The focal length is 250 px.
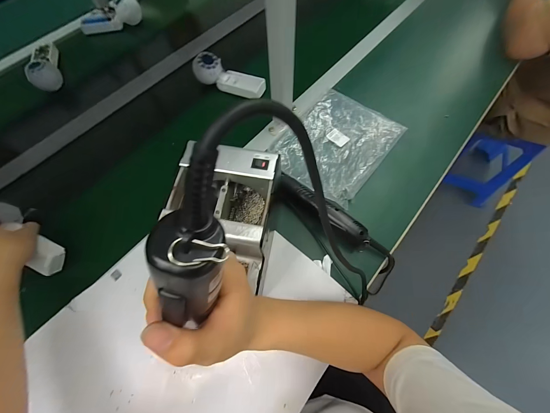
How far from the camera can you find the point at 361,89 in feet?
2.488

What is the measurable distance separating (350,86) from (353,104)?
282 mm

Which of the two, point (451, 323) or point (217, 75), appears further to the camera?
point (451, 323)

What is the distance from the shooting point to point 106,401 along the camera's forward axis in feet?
1.080

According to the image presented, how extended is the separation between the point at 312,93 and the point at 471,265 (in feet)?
3.702

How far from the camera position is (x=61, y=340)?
0.354 meters

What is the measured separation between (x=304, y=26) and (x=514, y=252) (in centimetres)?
180.1

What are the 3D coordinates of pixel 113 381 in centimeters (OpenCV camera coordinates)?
(-22.2, 24.0, 33.8)

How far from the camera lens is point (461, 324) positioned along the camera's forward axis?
5.703 ft

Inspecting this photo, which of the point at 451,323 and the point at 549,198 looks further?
the point at 451,323

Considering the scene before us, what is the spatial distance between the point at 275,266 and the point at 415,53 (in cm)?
72.3

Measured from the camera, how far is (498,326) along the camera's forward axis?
1.563 metres

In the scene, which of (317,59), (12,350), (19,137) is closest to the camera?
(12,350)

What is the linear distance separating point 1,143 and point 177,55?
2.661 feet

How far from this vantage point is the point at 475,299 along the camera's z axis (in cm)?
168.1

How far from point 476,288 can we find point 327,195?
1.869 metres

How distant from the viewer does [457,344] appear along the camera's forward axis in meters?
1.727

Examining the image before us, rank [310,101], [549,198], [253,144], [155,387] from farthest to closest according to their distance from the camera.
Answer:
[549,198] → [310,101] → [253,144] → [155,387]

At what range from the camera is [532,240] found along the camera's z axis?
147.8 cm

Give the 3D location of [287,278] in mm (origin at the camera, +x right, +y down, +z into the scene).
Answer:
(19, 110, 378)

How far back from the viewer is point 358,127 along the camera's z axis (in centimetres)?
50.9

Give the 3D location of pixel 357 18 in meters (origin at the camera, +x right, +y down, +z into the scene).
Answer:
(0.244, -0.558, 0.733)

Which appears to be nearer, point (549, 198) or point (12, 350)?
point (12, 350)
